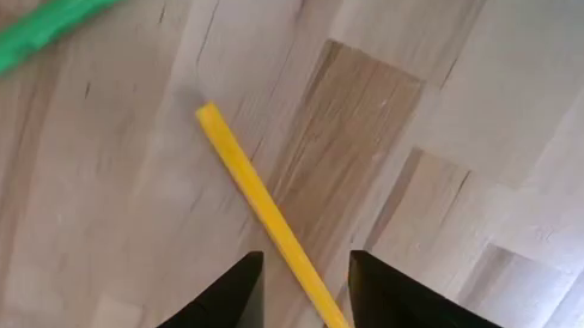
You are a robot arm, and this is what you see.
(1) Move the end effector until it points at the bright green pen at [53, 31] — how far in each direction, sideways and vertical in centimetres?
Solution: 8.0 to the left and 6.3 up
(2) Along the approach vector, what's the offset from the TCP to the yellow pencil at [285, 241] in centimetres?
Solution: 3.5
(3) Looking down the gripper's axis, how far ahead of the tips is the bright green pen at [53, 31] in centimetres?
Solution: 3.6
(4) The gripper needs to line up with the yellow pencil at [285, 241]; what side-to-side move does that take in centimetres?
Solution: 0.7 to the left
